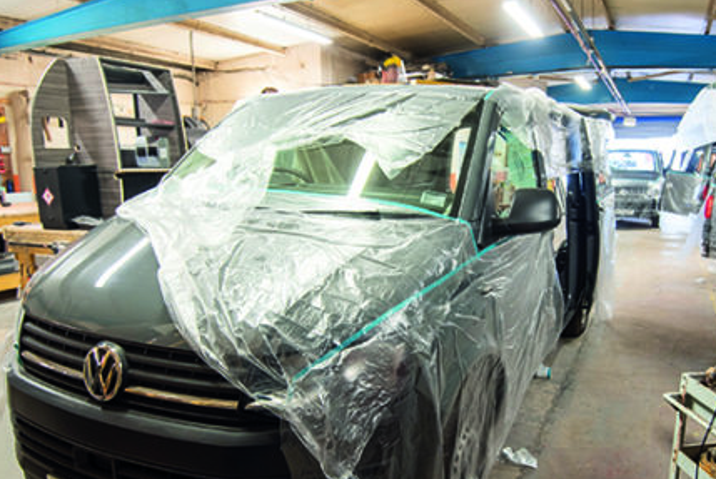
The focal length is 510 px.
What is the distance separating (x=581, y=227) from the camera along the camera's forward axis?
12.1 feet

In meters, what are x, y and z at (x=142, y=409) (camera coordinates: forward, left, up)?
(1.50, 0.57, -0.47)

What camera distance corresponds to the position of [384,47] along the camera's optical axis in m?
10.1

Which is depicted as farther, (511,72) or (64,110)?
(511,72)

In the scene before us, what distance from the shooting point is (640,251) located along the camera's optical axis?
328 inches

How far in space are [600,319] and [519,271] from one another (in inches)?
115

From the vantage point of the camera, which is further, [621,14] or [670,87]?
[670,87]

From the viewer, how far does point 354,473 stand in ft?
4.32

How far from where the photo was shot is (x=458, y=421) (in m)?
1.63

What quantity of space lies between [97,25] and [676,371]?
297 inches

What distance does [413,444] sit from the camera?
139 cm

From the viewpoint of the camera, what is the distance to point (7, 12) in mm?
8794

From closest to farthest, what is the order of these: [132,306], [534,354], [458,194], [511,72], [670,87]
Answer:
1. [132,306]
2. [458,194]
3. [534,354]
4. [511,72]
5. [670,87]

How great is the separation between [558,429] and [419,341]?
1.80 meters

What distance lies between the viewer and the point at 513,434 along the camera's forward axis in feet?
8.82

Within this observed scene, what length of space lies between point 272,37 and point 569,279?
7747mm

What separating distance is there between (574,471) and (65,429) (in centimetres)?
210

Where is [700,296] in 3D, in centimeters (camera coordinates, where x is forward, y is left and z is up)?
(533, -398, -65)

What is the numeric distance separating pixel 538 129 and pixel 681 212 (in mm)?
8809

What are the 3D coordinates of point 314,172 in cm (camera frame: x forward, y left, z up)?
(230, 16, 28)

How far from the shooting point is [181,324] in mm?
1489

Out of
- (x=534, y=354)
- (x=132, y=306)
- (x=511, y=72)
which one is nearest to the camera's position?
(x=132, y=306)

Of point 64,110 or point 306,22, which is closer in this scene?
point 64,110
